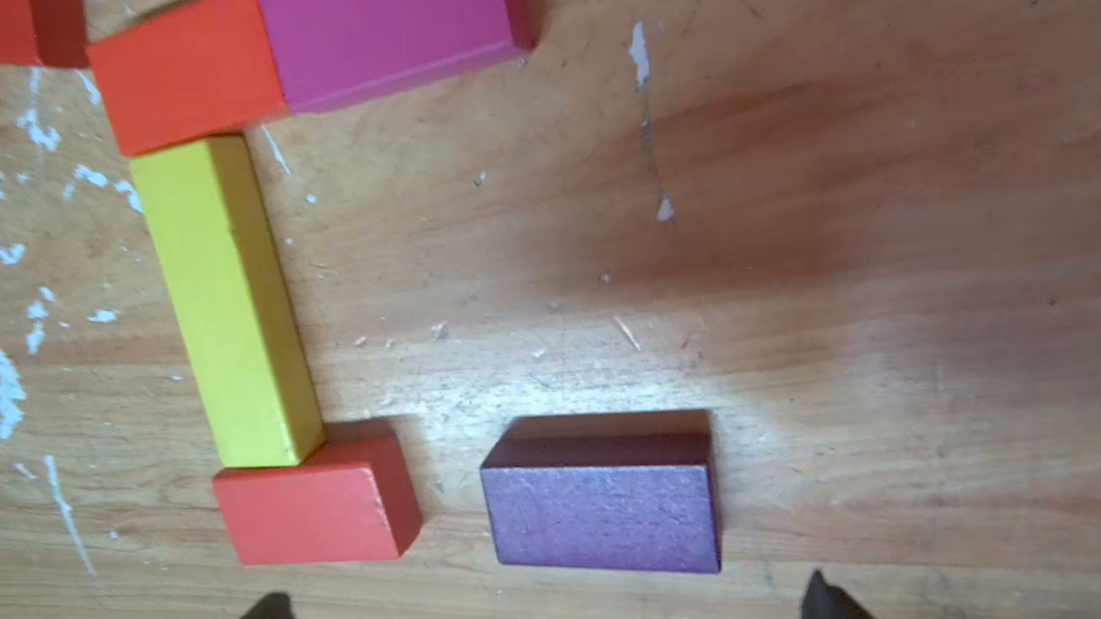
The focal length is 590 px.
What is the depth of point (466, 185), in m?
0.151
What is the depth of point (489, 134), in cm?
14.6
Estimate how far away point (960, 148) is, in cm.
11.8
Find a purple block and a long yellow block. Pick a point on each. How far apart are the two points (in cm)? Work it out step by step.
Purple block: pixel (404, 12), depth ≈ 12.9 cm
Long yellow block: pixel (200, 194), depth ≈ 15.8 cm
Difference in the image plane ≈ 7.0 cm
Depth difference = 15.8 − 12.9 = 2.9 cm
Straight-line distance = √(difference in the image plane² + depth difference²) = √(7.0² + 2.9²) = 7.6 cm
